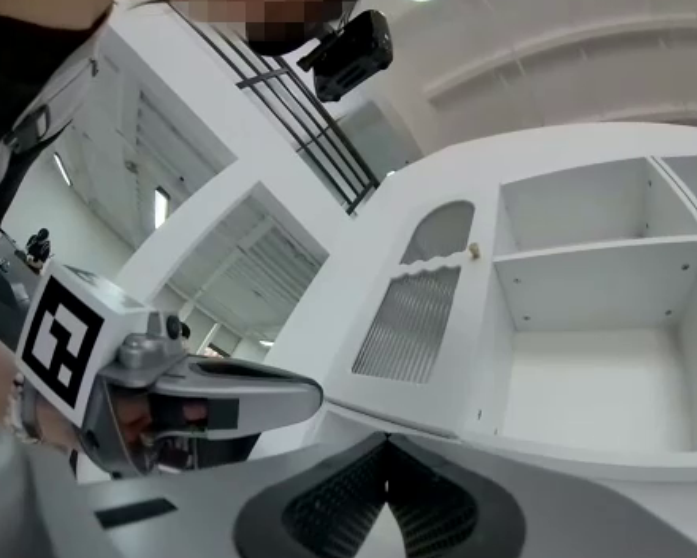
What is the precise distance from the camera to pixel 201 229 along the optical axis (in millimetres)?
1391

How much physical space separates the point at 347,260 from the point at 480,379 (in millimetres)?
1355

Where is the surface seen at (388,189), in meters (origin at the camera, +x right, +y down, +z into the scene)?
(0.360, -0.852, 2.219)

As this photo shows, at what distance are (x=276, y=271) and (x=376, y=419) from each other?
275.9 cm

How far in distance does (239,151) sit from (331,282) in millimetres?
1130

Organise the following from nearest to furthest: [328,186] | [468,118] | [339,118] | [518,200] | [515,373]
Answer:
1. [515,373]
2. [518,200]
3. [328,186]
4. [339,118]
5. [468,118]

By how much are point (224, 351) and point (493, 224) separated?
7.305 meters

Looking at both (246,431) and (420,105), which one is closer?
(246,431)

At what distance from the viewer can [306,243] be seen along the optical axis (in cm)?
203.5

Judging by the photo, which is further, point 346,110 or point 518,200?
point 346,110

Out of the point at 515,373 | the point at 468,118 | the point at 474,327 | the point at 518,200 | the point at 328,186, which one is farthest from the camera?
the point at 468,118

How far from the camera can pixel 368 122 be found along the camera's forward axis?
340.8 cm

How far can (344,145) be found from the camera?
2.586 metres

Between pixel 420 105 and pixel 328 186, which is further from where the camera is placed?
pixel 420 105

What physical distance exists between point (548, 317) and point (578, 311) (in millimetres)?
68

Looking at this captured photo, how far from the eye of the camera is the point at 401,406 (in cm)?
31.1

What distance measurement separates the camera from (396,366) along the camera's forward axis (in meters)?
0.375

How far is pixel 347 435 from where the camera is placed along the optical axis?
1.429 feet

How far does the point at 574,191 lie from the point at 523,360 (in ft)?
1.531

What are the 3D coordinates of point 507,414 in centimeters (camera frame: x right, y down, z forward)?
(32.6, 27.7, 37.4)

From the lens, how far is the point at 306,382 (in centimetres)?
15.0

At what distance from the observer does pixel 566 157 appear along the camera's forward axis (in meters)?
0.828

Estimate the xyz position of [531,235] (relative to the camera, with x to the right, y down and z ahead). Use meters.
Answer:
(0.543, -0.153, 0.600)
